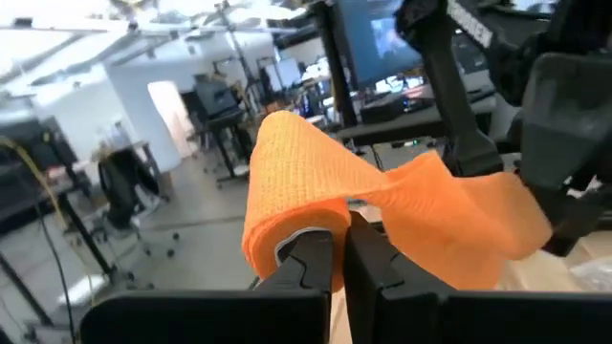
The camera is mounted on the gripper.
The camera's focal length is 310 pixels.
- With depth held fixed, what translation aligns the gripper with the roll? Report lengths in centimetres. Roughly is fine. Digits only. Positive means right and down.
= [-1, -2]
